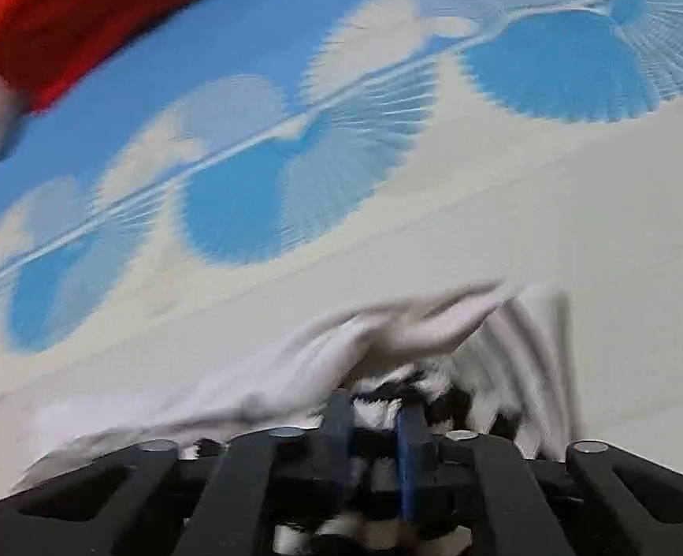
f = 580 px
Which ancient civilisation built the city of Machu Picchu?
Machu Picchu was built by the Inca.
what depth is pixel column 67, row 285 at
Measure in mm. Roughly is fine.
608 millimeters, roughly.
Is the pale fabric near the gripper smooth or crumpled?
Crumpled
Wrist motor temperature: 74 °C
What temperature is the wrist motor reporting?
The wrist motor is reporting 74 °C.
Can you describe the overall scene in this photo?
A dark gripper is at the bottom of the view, in front of a crumpled piece of pale fabric with black and grey markings. Behind it is a light surface with a blue and white pattern of fan or shell shapes, and something red shows in the top left corner. The picture is a little blurry.
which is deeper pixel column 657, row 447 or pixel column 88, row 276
That would be pixel column 88, row 276.
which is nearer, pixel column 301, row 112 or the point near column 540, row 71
the point near column 540, row 71
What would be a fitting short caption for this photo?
Gripper over crumpled striped fabric
